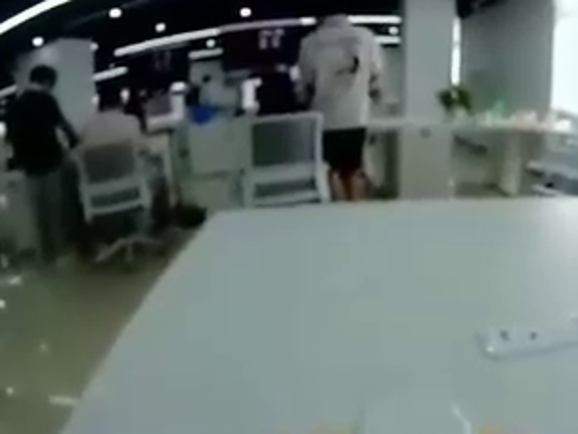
real distance the spot at (364,304) to the spot at (481,274)	0.2 m.
real distance the spot at (311,129) to the white power strip at pixel (573,331)	2.0 m.
real distance the spot at (104,316) to the spot at (358,130)	2.0 m.
